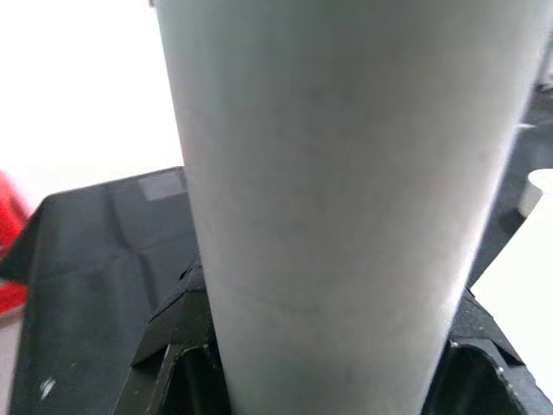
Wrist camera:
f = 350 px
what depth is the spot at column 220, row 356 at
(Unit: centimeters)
5.9

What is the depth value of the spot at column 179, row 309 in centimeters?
6.6

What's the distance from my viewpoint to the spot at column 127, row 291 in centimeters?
26.3

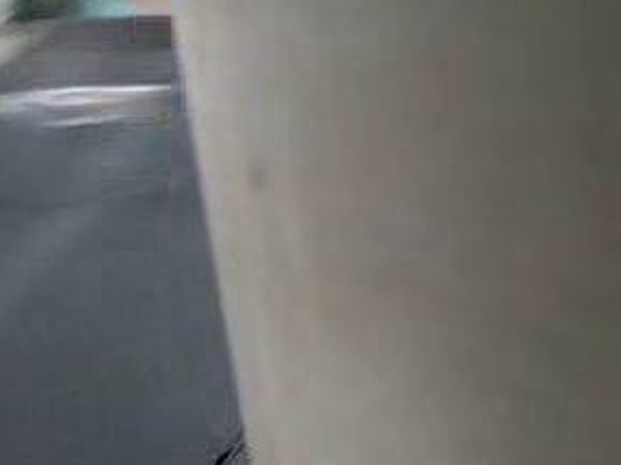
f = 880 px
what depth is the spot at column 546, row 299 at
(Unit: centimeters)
4.4

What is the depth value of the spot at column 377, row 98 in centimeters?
4.3

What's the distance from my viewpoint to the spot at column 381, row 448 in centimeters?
5.2

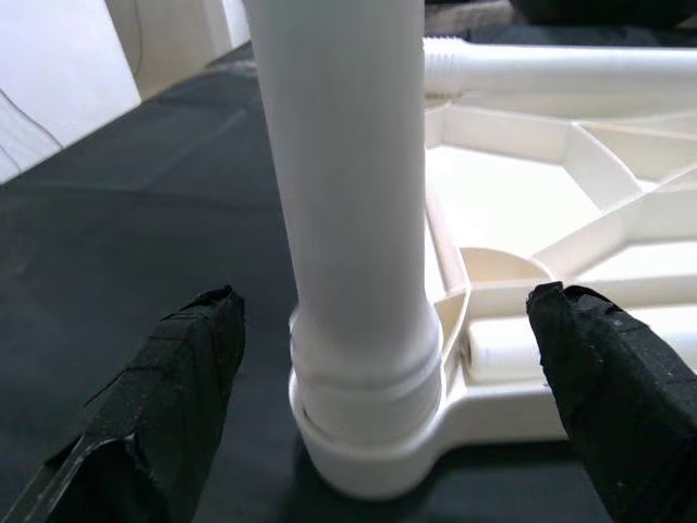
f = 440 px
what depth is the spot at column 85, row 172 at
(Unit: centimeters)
39.9

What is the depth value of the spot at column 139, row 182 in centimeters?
37.7

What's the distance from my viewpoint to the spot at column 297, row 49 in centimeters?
8.3

